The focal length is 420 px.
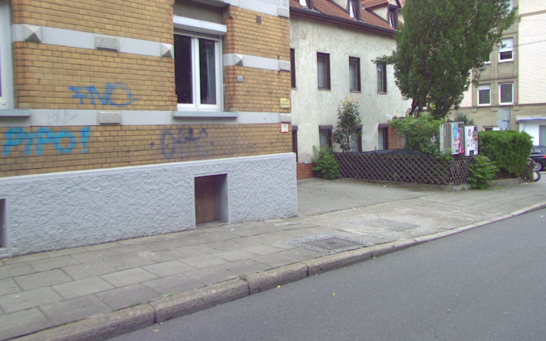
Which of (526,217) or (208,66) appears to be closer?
(208,66)

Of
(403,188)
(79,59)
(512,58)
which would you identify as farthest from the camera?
(512,58)

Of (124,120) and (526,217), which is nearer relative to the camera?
(124,120)

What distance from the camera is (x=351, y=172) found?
668 inches

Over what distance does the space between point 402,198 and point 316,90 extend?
7.23 meters

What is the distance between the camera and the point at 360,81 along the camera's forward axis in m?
19.8

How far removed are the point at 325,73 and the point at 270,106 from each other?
10.7m

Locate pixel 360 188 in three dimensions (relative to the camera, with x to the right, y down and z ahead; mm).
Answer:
(2892, 561, 14283)

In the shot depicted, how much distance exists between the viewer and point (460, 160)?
14538 mm

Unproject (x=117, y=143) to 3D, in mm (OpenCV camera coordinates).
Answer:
(-2346, -388, 6116)

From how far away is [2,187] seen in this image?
4992 millimetres

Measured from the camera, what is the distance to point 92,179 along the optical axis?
5823 mm

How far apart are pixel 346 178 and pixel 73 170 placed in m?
12.5

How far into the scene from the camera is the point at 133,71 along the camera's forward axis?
6.23m

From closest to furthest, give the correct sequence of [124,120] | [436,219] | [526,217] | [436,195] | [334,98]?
[124,120] < [436,219] < [526,217] < [436,195] < [334,98]

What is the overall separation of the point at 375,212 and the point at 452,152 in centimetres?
597

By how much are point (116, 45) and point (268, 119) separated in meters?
3.44

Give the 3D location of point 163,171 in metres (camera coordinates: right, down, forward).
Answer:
(-1.79, 0.02, 6.67)

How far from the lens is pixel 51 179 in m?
5.40

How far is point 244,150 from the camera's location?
8009mm

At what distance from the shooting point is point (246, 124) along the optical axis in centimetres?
803

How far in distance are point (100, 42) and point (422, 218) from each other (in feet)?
23.4

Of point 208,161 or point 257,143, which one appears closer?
point 208,161
